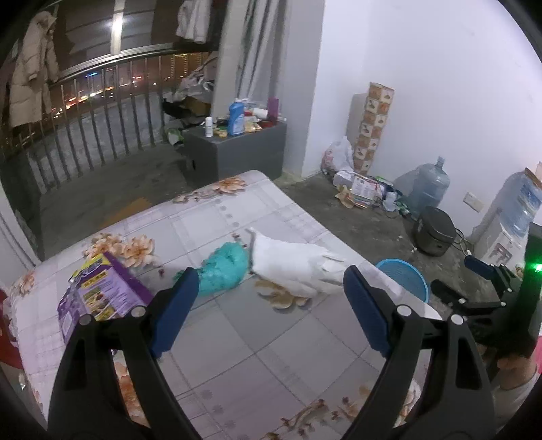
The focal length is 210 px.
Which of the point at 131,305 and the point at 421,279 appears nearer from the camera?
the point at 131,305

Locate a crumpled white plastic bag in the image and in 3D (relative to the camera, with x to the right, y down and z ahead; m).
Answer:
(291, 267), at (0.031, 0.084, 0.328)

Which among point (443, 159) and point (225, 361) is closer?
point (225, 361)

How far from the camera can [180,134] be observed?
1.851m

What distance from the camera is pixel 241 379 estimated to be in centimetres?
19.1

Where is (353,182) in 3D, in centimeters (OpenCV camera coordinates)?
(55.5, -23.0, 134.9)

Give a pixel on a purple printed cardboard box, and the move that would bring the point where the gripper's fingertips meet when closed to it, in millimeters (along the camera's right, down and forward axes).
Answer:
(102, 294), offset (-228, 71, 62)

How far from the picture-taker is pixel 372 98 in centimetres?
117.5

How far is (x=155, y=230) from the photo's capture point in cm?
35.9

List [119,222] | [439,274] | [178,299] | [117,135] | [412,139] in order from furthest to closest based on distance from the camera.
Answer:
[117,135], [412,139], [439,274], [119,222], [178,299]

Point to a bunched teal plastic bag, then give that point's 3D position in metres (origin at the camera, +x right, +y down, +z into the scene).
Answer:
(220, 267), at (-0.070, 0.070, 0.269)

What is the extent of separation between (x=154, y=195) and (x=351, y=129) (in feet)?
5.246

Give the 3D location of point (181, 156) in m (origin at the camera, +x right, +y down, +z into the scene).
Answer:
(-0.843, -0.541, 1.734)

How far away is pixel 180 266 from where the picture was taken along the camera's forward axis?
1.017 feet

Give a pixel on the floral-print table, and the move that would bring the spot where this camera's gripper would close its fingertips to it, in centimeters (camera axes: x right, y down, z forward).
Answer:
(237,338), offset (-4.5, 12.5, 10.3)

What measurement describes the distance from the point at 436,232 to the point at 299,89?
47.48 inches

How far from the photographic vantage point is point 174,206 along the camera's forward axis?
1.347 feet

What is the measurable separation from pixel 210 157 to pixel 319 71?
33.21 inches

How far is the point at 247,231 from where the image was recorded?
0.386 meters

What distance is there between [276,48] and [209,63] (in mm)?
537

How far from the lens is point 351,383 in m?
0.186
